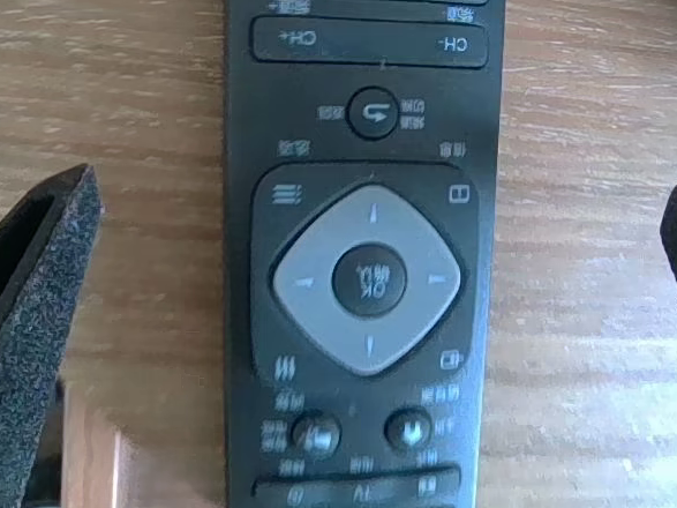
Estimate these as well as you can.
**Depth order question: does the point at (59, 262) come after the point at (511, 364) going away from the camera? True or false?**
False

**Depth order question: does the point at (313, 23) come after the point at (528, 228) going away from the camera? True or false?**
False

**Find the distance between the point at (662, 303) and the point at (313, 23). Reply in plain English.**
distance from the point at (662, 303) to the point at (313, 23) is roughly 105 mm

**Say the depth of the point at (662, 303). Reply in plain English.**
Looking through the camera, the point at (662, 303) is about 173 mm away.

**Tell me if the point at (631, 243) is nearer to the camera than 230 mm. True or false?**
True

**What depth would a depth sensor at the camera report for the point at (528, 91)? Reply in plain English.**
The image puts the point at (528, 91) at a depth of 157 mm.

